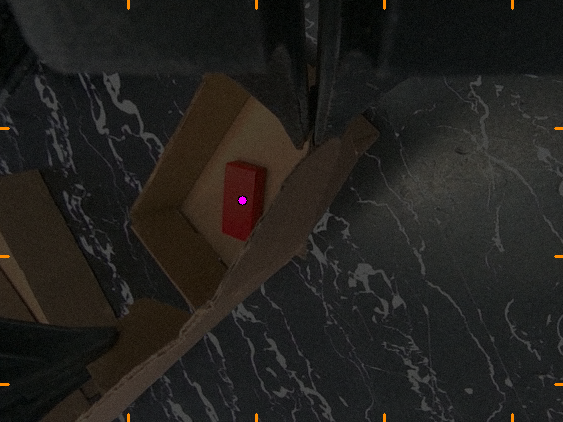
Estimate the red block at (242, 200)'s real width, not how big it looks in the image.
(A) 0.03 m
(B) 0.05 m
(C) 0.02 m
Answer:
(A)
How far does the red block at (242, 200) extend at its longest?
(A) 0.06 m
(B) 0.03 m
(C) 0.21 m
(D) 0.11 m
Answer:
(A)
